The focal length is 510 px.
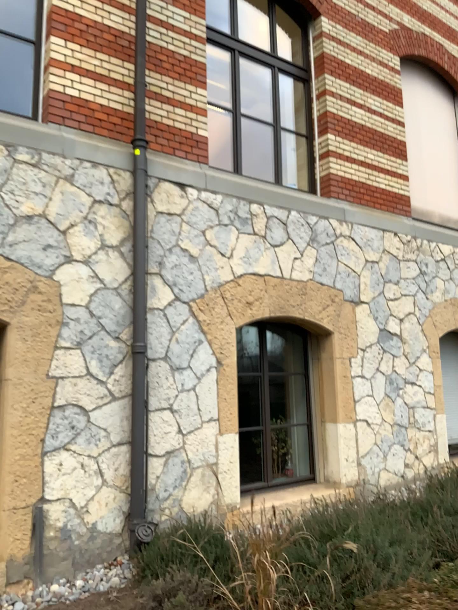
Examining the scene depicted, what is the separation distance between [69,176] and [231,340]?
2004 mm

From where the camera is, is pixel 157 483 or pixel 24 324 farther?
pixel 157 483

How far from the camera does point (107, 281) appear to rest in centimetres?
413

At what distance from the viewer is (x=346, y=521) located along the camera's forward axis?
332 centimetres

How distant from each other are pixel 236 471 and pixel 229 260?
6.44 ft

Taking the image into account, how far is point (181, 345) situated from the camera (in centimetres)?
445

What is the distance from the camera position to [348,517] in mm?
3369

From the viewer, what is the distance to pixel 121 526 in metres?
3.88

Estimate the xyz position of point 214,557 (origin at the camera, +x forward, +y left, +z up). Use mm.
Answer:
(3406, 89, -1734)

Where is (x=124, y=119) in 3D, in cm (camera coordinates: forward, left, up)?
(455, 93, 160)

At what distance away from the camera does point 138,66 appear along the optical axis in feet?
14.9

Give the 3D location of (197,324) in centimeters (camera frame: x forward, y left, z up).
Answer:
(457, 27, -23)

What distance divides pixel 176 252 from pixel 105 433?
1.66 m

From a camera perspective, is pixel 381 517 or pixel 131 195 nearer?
pixel 381 517

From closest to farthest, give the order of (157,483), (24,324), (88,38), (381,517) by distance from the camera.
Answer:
(381,517) < (24,324) < (157,483) < (88,38)

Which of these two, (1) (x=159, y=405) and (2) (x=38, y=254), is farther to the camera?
(1) (x=159, y=405)

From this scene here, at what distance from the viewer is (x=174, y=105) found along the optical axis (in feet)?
16.3

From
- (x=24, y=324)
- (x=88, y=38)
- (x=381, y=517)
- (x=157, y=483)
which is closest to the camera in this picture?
(x=381, y=517)

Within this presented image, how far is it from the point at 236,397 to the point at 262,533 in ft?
7.06

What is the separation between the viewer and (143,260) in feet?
14.2

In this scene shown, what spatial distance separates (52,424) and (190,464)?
123 centimetres

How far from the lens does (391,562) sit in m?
2.82

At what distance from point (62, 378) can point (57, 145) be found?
183cm
